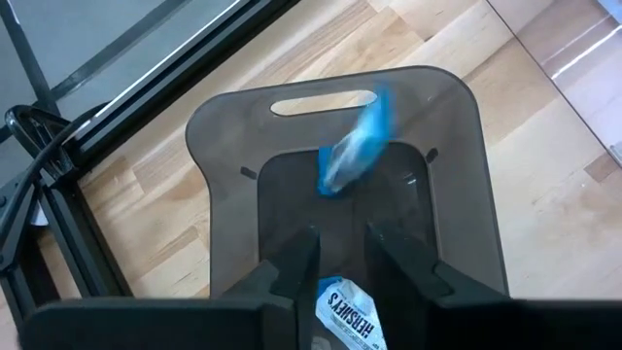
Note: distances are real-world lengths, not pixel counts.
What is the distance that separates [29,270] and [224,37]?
23.4 cm

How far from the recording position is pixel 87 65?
1173 millimetres

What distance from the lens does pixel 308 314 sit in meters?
0.07

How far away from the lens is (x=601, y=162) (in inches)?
7.59

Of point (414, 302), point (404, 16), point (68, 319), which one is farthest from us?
point (404, 16)

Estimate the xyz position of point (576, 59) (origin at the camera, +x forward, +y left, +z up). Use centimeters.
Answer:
(20.7, -17.5, 7.9)

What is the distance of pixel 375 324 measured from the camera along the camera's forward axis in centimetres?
18.4

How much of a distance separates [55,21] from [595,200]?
1726mm

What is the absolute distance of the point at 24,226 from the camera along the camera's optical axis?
0.24 metres

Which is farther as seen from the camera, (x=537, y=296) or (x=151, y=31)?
(x=151, y=31)

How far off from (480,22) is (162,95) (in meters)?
0.25

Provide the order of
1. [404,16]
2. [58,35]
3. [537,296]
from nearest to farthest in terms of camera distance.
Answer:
[537,296], [404,16], [58,35]

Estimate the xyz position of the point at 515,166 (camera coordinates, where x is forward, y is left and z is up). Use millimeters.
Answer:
(202, -131, 7)

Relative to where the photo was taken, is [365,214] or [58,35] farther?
[58,35]

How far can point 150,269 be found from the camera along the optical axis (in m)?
0.24

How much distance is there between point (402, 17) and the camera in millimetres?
237

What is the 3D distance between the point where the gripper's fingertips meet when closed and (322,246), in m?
0.11

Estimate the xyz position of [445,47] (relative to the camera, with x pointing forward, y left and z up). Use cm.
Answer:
(22.6, -9.5, 9.5)

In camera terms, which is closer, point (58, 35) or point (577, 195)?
point (577, 195)

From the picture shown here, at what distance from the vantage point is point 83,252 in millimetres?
230

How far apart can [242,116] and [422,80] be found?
0.09m

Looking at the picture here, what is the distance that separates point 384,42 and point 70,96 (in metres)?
1.34

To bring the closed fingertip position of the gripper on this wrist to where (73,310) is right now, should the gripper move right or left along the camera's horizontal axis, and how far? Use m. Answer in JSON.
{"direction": "left", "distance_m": 0.037}

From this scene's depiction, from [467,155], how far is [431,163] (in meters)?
0.08

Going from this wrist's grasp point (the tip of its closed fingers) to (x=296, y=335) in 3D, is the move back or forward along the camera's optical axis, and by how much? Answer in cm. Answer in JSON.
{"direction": "back", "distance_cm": 5.4}

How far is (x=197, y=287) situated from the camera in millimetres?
227

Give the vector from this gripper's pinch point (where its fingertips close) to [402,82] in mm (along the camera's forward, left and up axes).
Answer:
(39, -32, 64)
